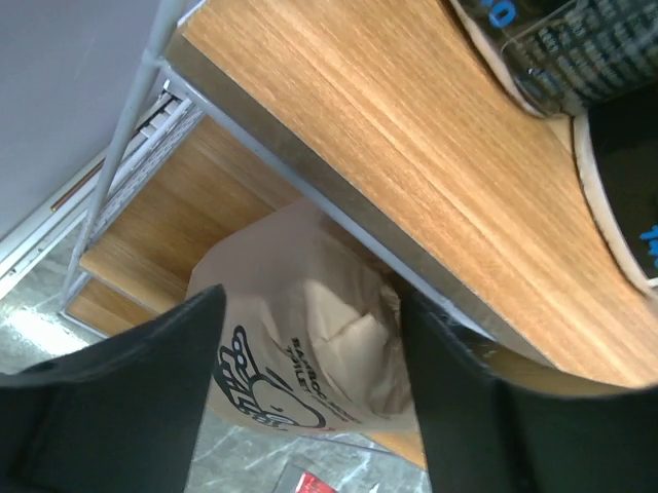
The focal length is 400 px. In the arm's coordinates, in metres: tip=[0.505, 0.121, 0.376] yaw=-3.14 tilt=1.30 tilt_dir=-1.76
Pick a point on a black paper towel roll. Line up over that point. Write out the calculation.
Black paper towel roll: pixel (615, 138)
Where the gripper would land: (311, 296)
Gap right in the picture: about 0.083 m
Gap up in the picture: about 0.059 m
Picture right, in the arm's axes = (cos(yaw), sin(yaw)) = (cos(-3.14), sin(-3.14)) = (-1.000, -0.002)
Picture up, in the arm's axes = (-sin(yaw), cos(yaw)) = (0.002, -1.000)
Move = gap right * picture right + gap up * picture up = 0.083 * (-1.000, -0.002) + 0.059 * (0.002, -1.000) = (-0.083, -0.059) m
Target = tip + move = (0.505, 0.121) + (-0.083, -0.059) = (0.422, 0.062) m
Distance to move = sqrt((-0.083)^2 + (-0.059)^2) = 0.102 m
Lined up before moving (within 0.02 m)? 0.102 >= 0.02, so no
